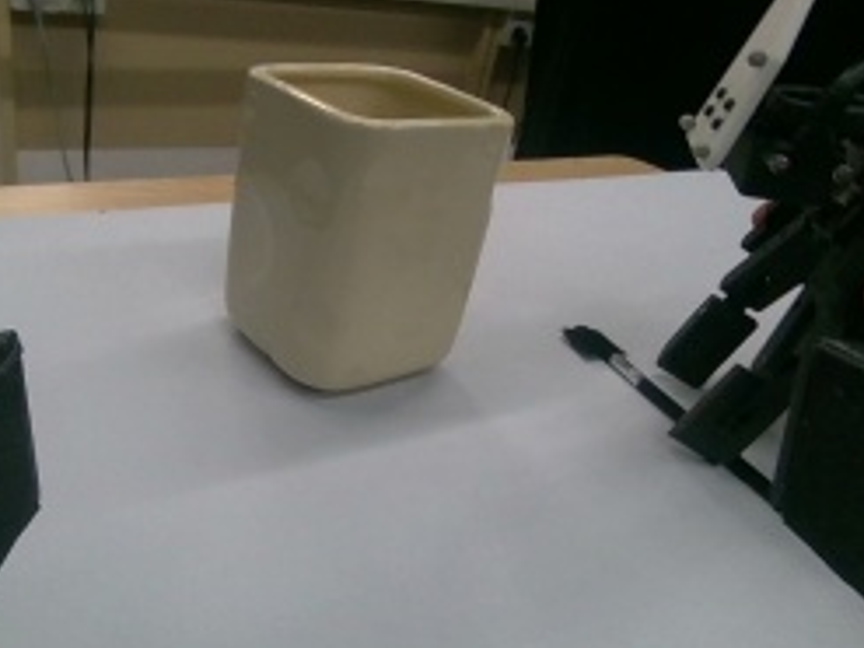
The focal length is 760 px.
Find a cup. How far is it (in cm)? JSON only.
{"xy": [372, 148], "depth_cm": 24.1}
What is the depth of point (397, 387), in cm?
31.3
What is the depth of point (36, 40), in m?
1.446
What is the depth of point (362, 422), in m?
0.289
